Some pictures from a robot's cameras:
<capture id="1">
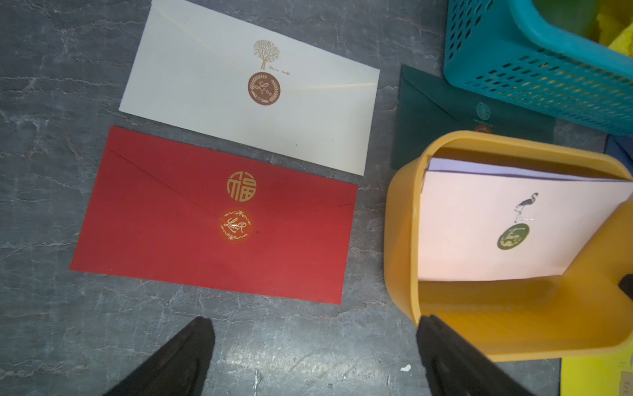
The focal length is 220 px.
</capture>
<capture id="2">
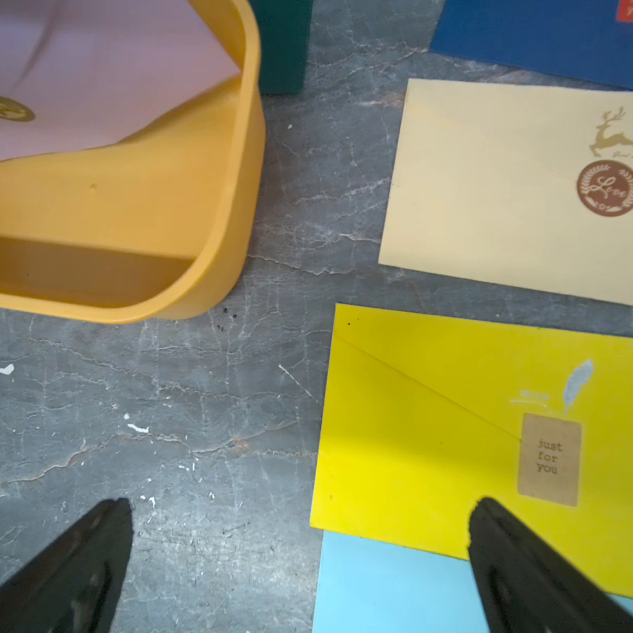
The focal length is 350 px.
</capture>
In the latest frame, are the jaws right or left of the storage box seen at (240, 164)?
right
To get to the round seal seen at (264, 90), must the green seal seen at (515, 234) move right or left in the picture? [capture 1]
left
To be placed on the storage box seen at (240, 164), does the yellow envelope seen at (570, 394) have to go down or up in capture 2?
up
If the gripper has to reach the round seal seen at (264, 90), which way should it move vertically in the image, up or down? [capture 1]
up
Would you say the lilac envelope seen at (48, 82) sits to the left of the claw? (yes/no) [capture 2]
yes
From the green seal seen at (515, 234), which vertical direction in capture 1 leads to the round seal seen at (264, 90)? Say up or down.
up
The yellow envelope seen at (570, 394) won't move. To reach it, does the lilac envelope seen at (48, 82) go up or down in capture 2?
down
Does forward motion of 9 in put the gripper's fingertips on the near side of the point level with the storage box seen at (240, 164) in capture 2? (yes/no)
no
